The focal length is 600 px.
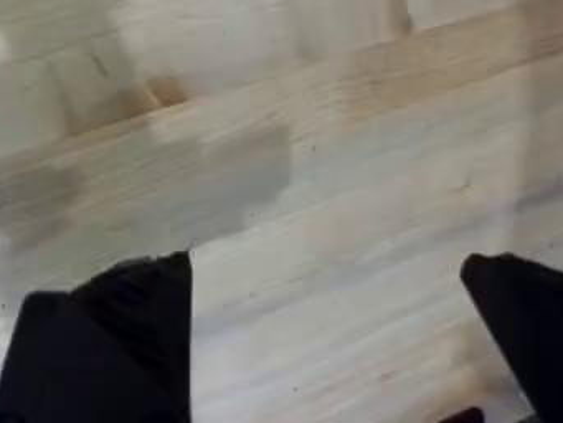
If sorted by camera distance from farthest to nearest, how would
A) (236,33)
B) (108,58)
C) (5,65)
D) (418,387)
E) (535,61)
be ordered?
(418,387) → (535,61) → (236,33) → (108,58) → (5,65)

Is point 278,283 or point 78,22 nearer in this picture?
point 78,22

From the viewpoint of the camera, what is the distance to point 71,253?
0.348 m

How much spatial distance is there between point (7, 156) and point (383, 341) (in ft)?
1.013

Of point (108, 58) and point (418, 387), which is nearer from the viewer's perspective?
point (108, 58)

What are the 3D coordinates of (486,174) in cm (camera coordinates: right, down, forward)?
(15.1, -2.8, 48.1)

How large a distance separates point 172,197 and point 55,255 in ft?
0.261

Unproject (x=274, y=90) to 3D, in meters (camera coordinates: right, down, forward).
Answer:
(-0.005, -0.076, 0.384)

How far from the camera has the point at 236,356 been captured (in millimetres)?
420

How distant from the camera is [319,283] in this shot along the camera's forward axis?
43.7 centimetres

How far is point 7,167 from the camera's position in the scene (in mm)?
320

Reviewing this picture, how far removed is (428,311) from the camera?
491 millimetres

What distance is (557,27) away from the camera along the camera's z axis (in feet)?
1.565

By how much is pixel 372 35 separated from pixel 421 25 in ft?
0.127

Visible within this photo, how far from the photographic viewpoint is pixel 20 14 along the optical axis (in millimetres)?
305

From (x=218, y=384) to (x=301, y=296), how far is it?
0.085 m

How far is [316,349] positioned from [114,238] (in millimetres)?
178

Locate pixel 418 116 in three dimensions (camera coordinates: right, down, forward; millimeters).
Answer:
(94, -66, 440)

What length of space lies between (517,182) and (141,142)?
30.2 cm

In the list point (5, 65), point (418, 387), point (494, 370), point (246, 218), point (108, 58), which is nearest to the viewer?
point (5, 65)

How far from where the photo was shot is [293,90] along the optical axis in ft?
1.280

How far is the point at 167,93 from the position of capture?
1.157ft

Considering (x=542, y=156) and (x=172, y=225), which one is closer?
(x=172, y=225)
